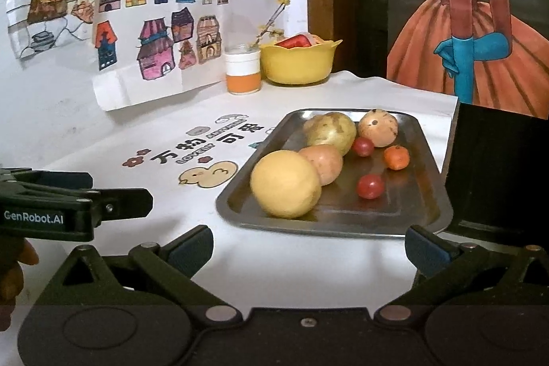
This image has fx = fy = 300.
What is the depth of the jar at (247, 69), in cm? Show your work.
Real size ≈ 7.8 cm
Opposite edges: (225, 70), (260, 69)
Apparent size = √((260 − 225)² + (70 − 69)²) = 35 px
Distance from the camera = focal length × real size ÷ apparent size = 300 × 7.8 ÷ 35 = 66.9 cm
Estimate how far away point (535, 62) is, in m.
0.714
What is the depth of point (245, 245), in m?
0.226
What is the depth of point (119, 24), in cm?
39.7
